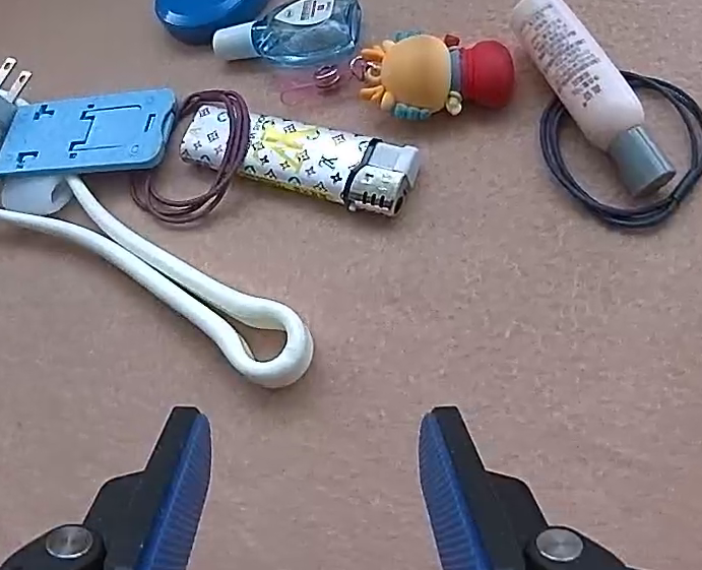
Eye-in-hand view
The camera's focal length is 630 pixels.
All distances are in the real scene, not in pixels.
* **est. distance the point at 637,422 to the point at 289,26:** 0.17 metres
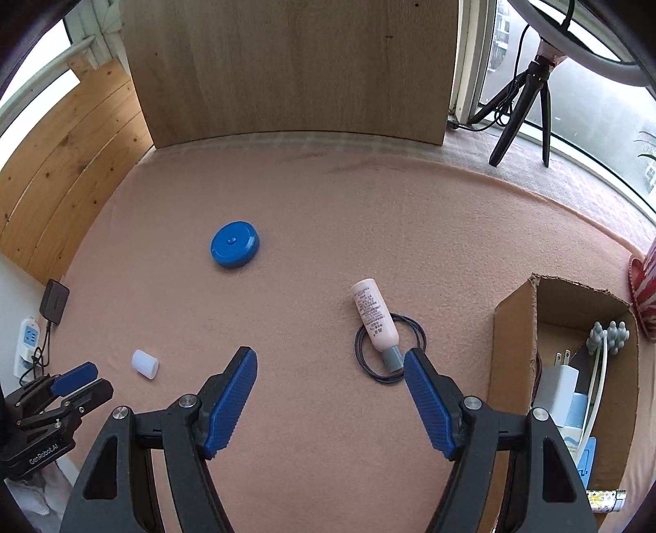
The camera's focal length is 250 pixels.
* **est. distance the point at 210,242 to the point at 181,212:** 0.08 metres
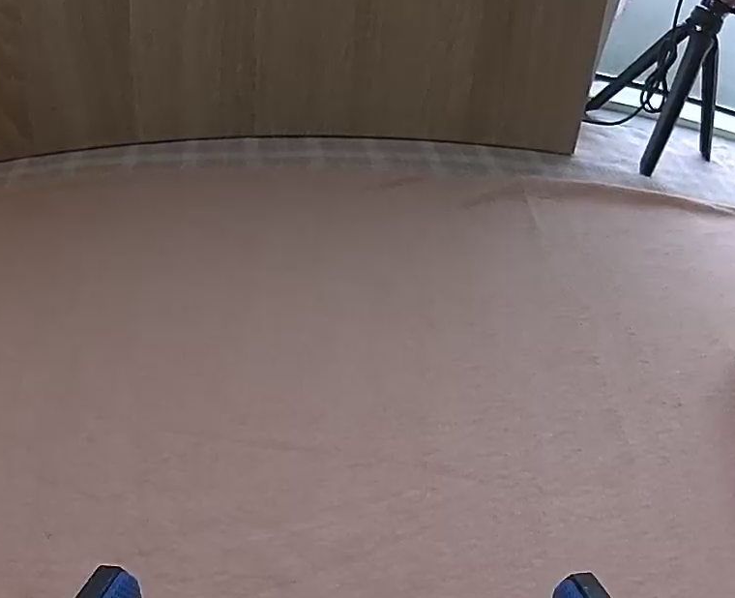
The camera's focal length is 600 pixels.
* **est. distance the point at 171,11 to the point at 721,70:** 0.64 metres
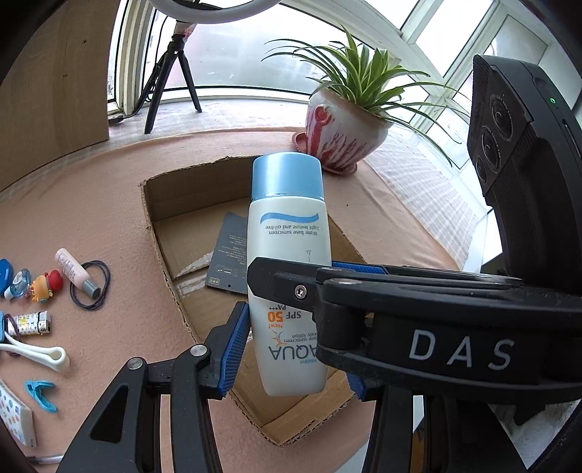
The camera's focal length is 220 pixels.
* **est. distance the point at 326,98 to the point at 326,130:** 0.06 metres
